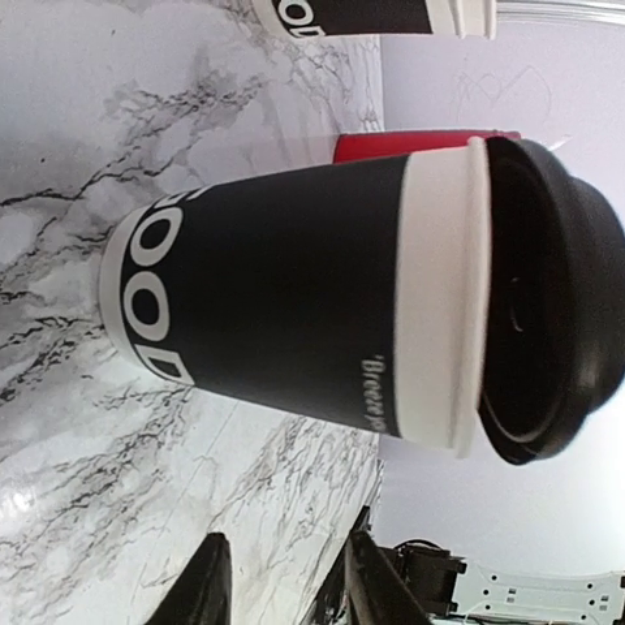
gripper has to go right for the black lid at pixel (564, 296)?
yes

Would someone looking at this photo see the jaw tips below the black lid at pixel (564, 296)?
yes

